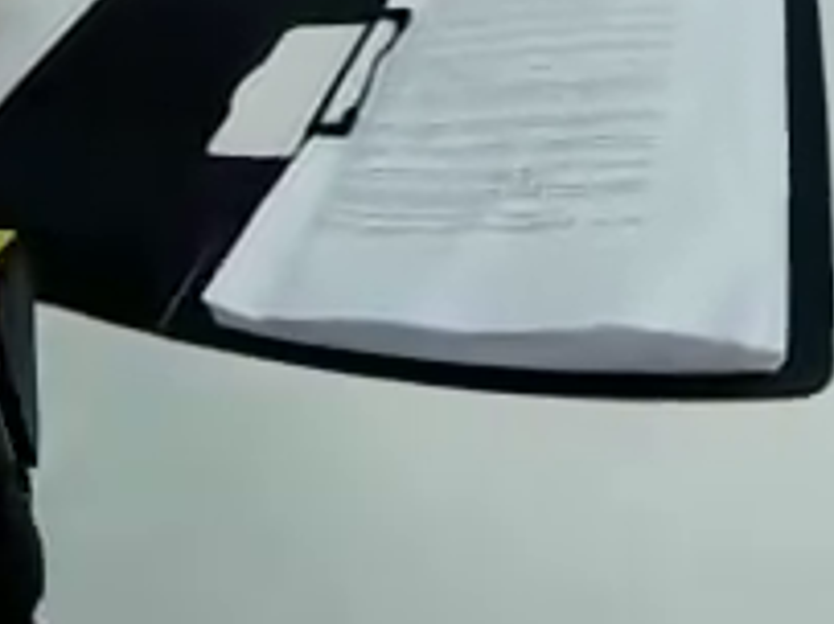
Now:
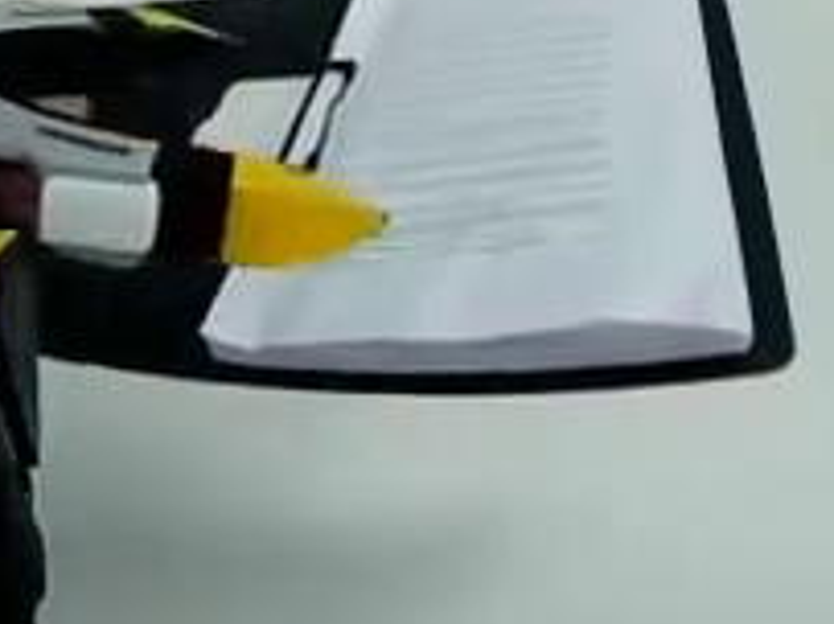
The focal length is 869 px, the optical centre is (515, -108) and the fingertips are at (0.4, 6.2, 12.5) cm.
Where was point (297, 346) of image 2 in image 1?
[302, 321]
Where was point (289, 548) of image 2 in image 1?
[287, 537]
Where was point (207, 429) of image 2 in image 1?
[211, 401]
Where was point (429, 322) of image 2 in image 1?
[436, 307]
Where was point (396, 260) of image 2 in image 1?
[413, 234]
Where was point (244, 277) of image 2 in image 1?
[257, 241]
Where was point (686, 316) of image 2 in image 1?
[711, 326]
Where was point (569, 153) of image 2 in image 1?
[615, 124]
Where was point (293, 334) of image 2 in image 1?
[299, 307]
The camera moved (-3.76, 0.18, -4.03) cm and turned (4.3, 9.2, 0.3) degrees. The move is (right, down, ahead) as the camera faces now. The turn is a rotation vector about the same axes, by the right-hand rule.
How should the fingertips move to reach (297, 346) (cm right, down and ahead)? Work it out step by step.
In image 1: (302, 321)
Lens distortion: large, but it mostly cancels out here
Corrected for the turn = (302, 321) rotated by (-4.3, -9.2, -0.3) degrees = (136, 435)
Disparity in x = 136 − 297 = -161 px
Pixels from centre = 136 − 515 = -379 px
Depth = (focal length × move right − pixels from centre × move ahead) / disparity = (869 × (-3.76) − (-379) × (-4.03)) / (-161) = (-3267.44 − 1527.37) / (-161) = -4794.81 / (-161) = 29.8 cm
Right of the camera ≈ -8.5 cm
Down from the camera ≈ 17.7 cm
From the fingertips = (right, down, depth) − fingertips = (-8.5, 17.7, 29.8) − (0.4, 6.2, 12.5) = (-8.9, 11.5, 17.3) cm
Between the fingers? no
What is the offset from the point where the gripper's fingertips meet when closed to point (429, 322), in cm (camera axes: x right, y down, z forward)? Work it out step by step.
In image 1: (436, 307)
Lens distortion: large, but it mostly cancels out here
Corrected for the turn = (436, 307) rotated by (-4.3, -9.2, -0.3) degrees = (288, 405)
Disparity in x = 288 − 429 = -141 px
Pixels from centre = 288 − 515 = -227 px
Depth = (focal length × move right − pixels from centre × move ahead) / disparity = (869 × (-3.76) − (-227) × (-4.03)) / (-141) = (-3267.44 − 914.81) / (-141) = -4182.25 / (-141) = 29.7 cm
Right of the camera ≈ -3.2 cm
Down from the camera ≈ 16.2 cm
From the fingertips = (right, down, depth) − fingertips = (-3.2, 16.2, 29.7) − (0.4, 6.2, 12.5) = (-3.6, 10.0, 17.2) cm
Between the fingers? no
